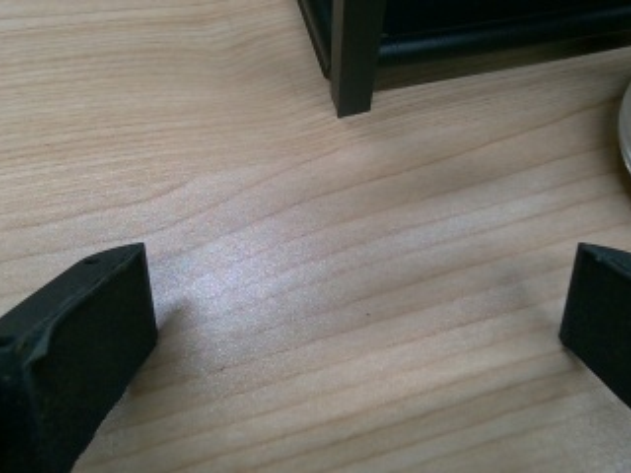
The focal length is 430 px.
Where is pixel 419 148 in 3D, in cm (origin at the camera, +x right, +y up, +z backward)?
(3.2, 2.7, -13.0)

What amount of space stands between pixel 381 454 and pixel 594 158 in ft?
0.351

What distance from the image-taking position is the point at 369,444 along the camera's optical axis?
9.9 cm

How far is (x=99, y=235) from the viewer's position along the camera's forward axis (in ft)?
0.384

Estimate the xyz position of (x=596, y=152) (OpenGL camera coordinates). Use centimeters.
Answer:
(8.7, 2.6, -13.1)

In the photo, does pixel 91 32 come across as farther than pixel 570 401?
Yes

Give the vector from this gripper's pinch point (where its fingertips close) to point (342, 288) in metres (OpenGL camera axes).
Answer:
(-0.003, -0.006, 0.001)

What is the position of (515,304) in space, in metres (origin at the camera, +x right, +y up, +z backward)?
(0.053, -0.018, -0.112)

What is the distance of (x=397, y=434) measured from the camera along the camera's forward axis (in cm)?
10.0

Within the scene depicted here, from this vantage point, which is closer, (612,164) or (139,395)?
(139,395)

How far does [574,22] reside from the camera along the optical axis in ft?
0.421

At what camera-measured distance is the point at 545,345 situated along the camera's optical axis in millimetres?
108

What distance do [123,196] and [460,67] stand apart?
10.9cm

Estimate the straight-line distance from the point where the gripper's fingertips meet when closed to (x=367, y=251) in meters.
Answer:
0.007

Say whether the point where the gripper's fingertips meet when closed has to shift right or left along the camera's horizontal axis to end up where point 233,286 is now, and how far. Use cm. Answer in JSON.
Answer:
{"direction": "left", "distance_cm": 3.1}

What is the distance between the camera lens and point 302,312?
0.110 meters

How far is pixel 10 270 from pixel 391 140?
0.368ft

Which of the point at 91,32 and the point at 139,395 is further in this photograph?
the point at 91,32

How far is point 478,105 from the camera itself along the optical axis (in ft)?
0.452

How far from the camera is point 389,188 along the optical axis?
12.5 cm

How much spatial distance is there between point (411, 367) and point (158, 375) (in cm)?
5.9

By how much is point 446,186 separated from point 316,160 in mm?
39

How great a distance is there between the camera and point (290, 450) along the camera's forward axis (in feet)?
0.323

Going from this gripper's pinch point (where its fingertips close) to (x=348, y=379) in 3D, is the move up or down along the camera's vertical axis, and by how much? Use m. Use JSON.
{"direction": "down", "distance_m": 0.027}

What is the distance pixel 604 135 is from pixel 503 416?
0.094m
